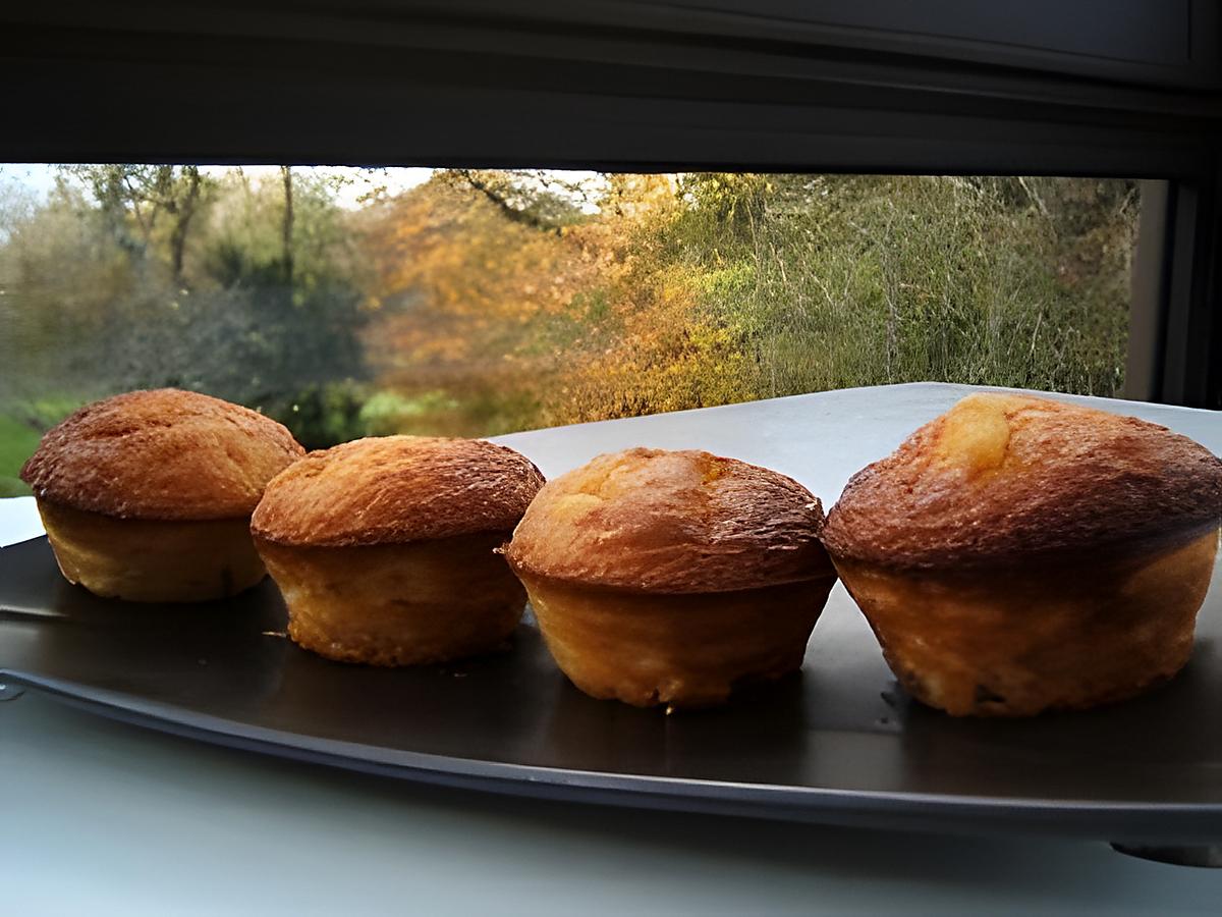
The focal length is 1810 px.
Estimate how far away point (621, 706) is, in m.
0.400
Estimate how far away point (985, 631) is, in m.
0.375
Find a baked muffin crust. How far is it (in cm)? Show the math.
Location: (672, 525)
Opposite edges: (518, 525), (821, 527)
Apparent size = sqrt((821 - 518)^2 + (527 - 525)^2) = 303 px
Real size: about 6.7 cm
Distance from the camera = focal length * real size / apparent size = 1810 * 6.7 / 303 = 40.0 cm
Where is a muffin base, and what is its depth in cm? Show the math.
Location: (674, 638)
Opposite edges: (545, 641), (809, 636)
Apparent size = sqrt((809 - 545)^2 + (641 - 636)^2) = 264 px
Real size: about 5.8 cm
Distance from the camera = focal length * real size / apparent size = 1810 * 5.8 / 264 = 39.8 cm
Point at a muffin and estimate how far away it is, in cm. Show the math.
Location: (672, 574)
Opposite edges: (513, 569), (833, 581)
Apparent size = sqrt((833 - 513)^2 + (581 - 569)^2) = 320 px
Real size: about 7.0 cm
Distance from the camera = focal length * real size / apparent size = 1810 * 7.0 / 320 = 39.6 cm
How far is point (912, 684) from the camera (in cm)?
39.0
